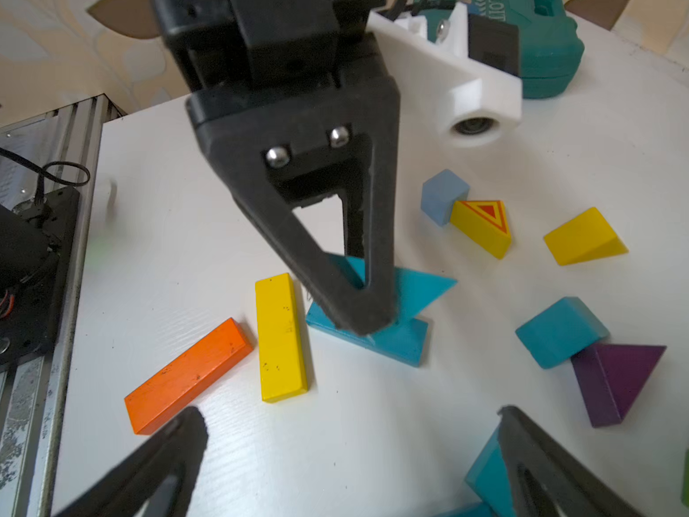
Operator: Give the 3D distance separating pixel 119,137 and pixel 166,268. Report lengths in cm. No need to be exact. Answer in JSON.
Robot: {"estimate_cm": 25}
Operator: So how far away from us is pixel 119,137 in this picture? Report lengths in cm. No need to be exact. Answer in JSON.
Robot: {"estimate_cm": 42}
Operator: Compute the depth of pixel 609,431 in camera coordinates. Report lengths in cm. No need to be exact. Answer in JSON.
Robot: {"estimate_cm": 18}
